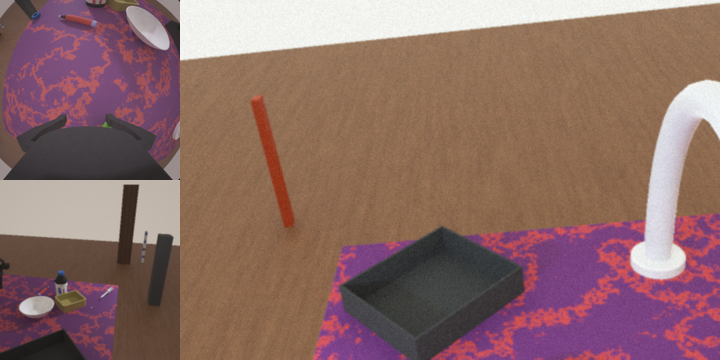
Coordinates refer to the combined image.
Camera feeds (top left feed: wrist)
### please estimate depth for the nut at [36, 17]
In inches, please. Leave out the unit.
4.9

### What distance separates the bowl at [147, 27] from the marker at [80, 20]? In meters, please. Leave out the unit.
0.200

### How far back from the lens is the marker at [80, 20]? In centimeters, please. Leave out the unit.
12.8

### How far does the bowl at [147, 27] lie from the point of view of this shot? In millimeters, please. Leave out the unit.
144

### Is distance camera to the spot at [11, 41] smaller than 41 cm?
No

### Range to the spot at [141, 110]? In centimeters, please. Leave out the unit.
15.2

